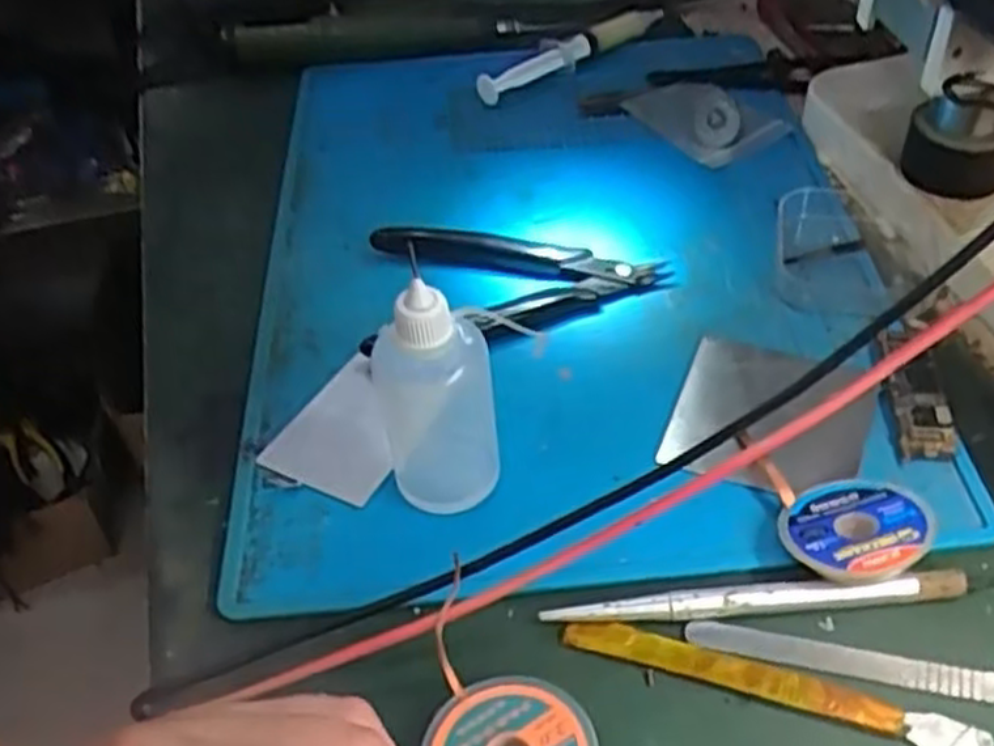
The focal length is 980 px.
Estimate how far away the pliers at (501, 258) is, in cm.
39.5
